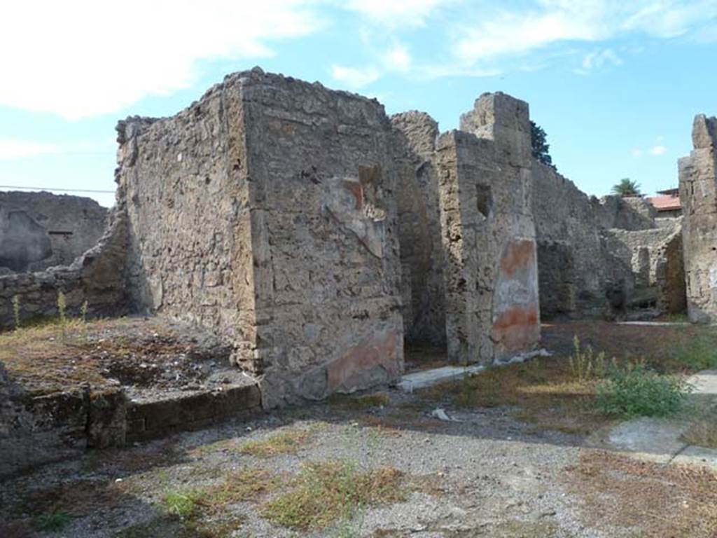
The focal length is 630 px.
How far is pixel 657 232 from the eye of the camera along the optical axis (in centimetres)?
2058

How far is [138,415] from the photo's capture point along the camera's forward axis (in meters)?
4.48

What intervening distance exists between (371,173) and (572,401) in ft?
9.66

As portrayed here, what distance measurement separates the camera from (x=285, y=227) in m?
5.56

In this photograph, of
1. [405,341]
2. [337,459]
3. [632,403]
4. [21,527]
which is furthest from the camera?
[405,341]

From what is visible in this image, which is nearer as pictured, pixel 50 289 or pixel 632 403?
pixel 632 403

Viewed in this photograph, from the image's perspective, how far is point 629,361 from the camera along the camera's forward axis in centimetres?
772

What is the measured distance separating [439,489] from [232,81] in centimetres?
386

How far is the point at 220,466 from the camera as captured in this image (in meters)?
3.92

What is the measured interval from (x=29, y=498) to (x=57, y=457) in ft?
1.98

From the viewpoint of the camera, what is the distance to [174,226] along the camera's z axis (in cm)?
645

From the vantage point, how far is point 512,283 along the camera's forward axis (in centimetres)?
816

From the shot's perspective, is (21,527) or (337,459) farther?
(337,459)

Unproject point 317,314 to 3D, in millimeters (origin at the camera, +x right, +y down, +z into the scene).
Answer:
(-377, 422, 5754)

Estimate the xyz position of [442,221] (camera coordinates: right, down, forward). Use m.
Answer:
(1.05, -0.59, 7.81)

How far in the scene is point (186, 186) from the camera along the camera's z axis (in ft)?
20.4

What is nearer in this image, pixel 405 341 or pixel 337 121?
pixel 337 121

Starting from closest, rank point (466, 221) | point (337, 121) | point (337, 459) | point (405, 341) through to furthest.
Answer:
point (337, 459) < point (337, 121) < point (466, 221) < point (405, 341)

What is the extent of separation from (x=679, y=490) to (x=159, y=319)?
499cm

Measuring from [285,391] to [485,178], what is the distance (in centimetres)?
401

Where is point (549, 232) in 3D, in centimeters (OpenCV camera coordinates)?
(504, -95, 1652)

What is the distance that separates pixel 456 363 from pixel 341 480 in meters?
4.35

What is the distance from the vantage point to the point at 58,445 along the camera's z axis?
13.2 feet
